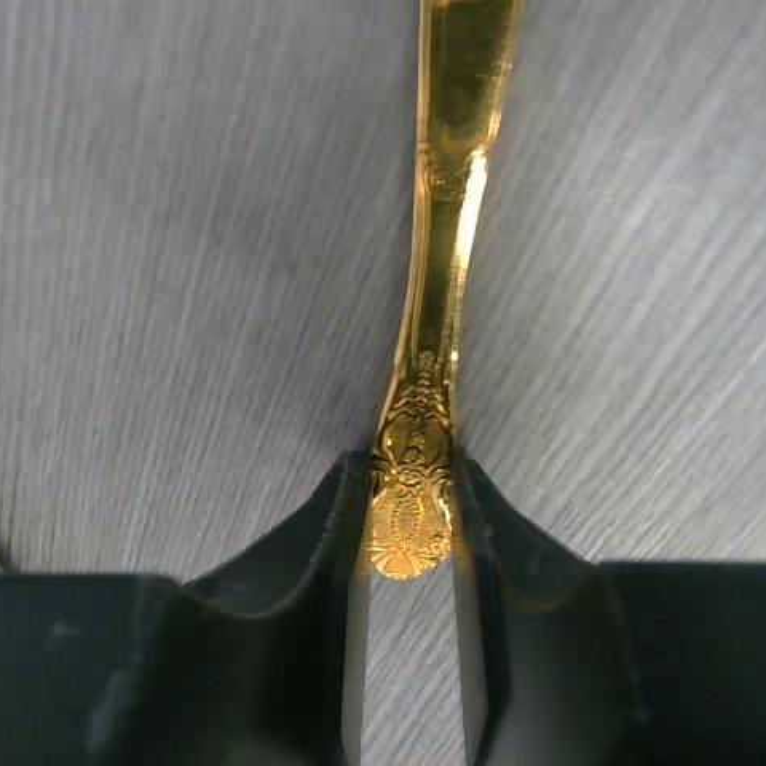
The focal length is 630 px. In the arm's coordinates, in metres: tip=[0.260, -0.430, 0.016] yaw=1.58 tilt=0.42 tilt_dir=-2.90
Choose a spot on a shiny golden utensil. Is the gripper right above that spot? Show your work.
Shiny golden utensil: at (465, 51)
Where the gripper would land: (413, 455)
Gap right in the image: about 0.011 m
Gap up in the image: about 0.087 m
Image right, in the arm's axes = (cos(yaw), sin(yaw)) = (cos(1.58), sin(1.58)) = (-0.009, 1.000)
Image up, in the arm's axes = (-sin(yaw), cos(yaw)) = (-1.000, -0.009)
Move = gap right * image right + gap up * image up = 0.011 * (-0.009, 1.000) + 0.087 * (-1.000, -0.009) = (-0.087, 0.010) m
Goal = tip + move = (0.260, -0.430) + (-0.087, 0.010) = (0.173, -0.420) m
Distance to move = sqrt((-0.087)^2 + 0.010^2) = 0.088 m
Lined up (within 0.02 m)? 0.088 >= 0.02, so no
